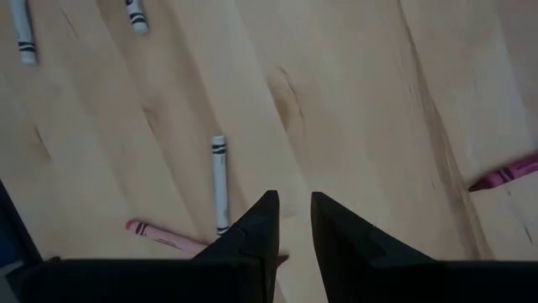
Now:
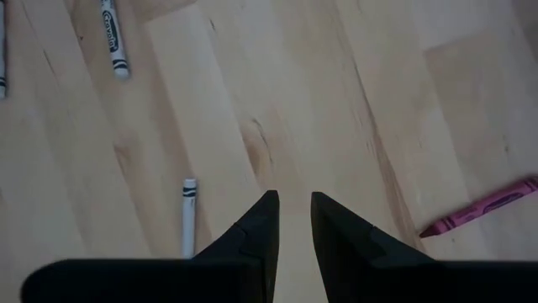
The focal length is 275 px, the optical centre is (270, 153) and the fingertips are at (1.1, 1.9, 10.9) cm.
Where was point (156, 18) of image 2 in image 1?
out of view
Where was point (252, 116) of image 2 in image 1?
[280, 66]
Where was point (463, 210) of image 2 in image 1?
[524, 161]
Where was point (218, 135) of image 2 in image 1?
[244, 89]
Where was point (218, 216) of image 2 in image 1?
[249, 173]
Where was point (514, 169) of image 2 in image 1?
out of view
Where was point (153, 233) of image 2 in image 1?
[187, 189]
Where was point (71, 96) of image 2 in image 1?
[95, 56]
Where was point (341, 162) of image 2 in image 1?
[378, 111]
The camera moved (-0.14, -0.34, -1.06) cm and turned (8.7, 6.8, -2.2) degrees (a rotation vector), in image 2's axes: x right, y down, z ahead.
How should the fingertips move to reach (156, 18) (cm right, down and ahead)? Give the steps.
In image 1: out of view, so can't triangulate
Depth: about 19.6 cm
Right of the camera = (x - centre x) * depth / focal length = (156 - 270) * 19.6 / 275 = -8.1 cm
Down from the camera = (y - centre y) * depth / focal length = (18 - 153) * 19.6 / 275 = -9.6 cm
Offset = (right, down, depth) - fingertips = (-8.1, -9.6, 19.6) - (1.1, 1.9, 10.9) = (-9.2, -11.5, 8.7) cm
Would closing now pinch that exact spot? no
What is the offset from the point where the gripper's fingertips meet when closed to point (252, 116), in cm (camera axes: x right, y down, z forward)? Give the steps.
In image 1: (280, 66)
Lens distortion: small
Without the rotation = (280, 66) rotated by (-8.7, -6.8, 2.2) degrees = (250, 110)
Parallax in y = 110 - 116 = -6 px, too small to triangulate
Depth: about 19.5 cm
Right of the camera = (x - centre x) * depth / focal length = (252 - 270) * 19.5 / 275 = -1.3 cm
Down from the camera = (y - centre y) * depth / focal length = (116 - 153) * 19.5 / 275 = -2.6 cm
Offset = (right, down, depth) - fingertips = (-1.3, -2.6, 19.5) - (1.1, 1.9, 10.9) = (-2.4, -4.5, 8.6) cm
Would closing now pinch that exact spot? no
